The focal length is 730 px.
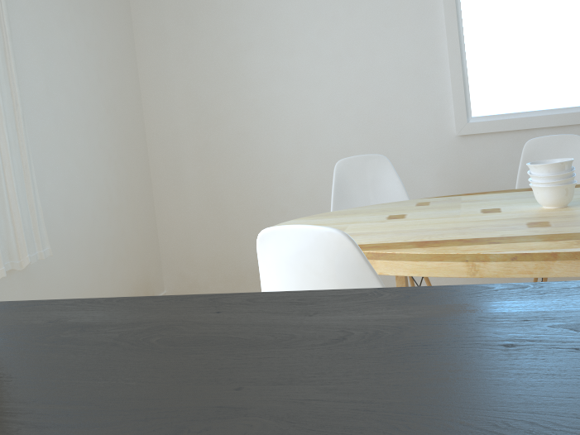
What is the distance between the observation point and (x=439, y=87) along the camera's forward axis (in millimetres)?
4095

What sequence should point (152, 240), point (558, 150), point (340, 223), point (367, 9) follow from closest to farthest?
point (340, 223) → point (558, 150) → point (367, 9) → point (152, 240)

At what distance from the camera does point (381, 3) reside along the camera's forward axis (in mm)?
4086

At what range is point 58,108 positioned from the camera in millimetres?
3584

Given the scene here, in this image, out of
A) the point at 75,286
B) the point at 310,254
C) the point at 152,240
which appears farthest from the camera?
the point at 152,240

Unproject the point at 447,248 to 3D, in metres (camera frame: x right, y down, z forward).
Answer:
(0.44, 0.08, 2.09)

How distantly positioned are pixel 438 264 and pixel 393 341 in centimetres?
139

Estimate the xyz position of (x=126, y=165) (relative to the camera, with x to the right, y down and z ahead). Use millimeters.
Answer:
(-969, -304, 4276)

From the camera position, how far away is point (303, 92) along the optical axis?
4.28 metres

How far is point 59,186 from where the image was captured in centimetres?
357

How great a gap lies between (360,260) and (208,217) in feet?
9.83

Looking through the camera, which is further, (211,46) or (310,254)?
(211,46)

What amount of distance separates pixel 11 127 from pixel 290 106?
1742mm

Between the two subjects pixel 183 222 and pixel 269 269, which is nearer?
pixel 269 269

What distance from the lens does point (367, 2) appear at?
4103 mm

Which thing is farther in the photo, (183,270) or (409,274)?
(183,270)

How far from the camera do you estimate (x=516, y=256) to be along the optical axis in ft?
6.43

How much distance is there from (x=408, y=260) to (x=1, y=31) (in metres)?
2.08

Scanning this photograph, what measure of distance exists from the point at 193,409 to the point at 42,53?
3.24 meters

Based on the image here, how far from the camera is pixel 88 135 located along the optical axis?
12.7 feet

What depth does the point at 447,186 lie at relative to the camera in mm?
4185

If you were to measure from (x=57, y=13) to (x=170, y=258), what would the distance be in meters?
1.73

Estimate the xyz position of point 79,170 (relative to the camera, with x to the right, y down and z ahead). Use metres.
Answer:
(-1.10, -0.24, 3.76)
